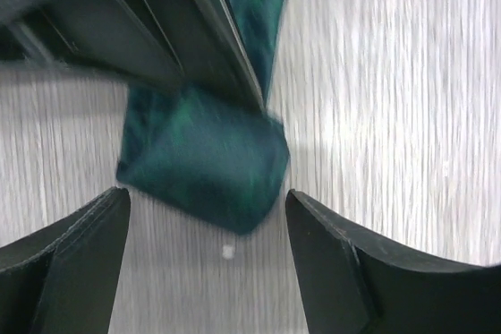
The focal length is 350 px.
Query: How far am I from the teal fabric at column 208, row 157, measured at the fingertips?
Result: about 3.4 cm
